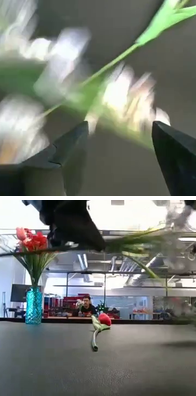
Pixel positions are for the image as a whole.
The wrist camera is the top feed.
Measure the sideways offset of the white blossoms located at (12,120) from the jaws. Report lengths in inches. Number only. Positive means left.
+5.1
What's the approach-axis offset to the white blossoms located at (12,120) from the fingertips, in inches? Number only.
4.0
